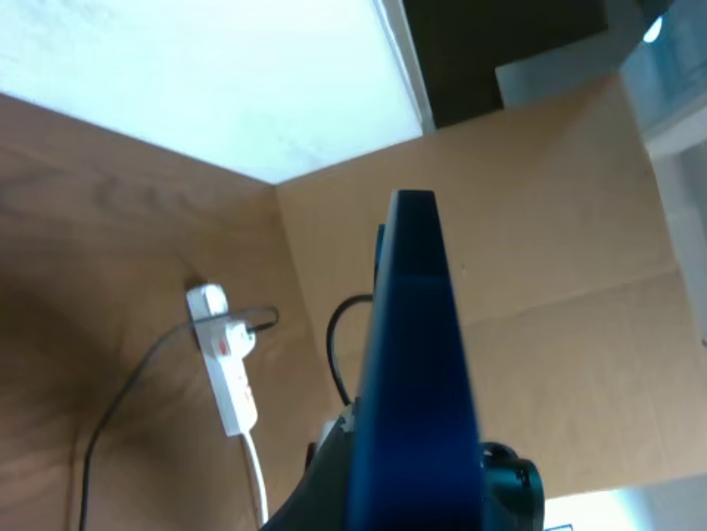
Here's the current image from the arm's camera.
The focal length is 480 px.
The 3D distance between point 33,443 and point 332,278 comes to 70 centimetres.
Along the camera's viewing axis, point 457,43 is 91 centimetres out.
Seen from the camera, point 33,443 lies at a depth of 41 centimetres.
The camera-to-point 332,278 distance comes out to 107 centimetres.
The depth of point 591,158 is 91 centimetres.
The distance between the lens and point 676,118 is 241 centimetres.
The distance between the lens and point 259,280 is 91 centimetres.
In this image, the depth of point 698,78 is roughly 295 centimetres.
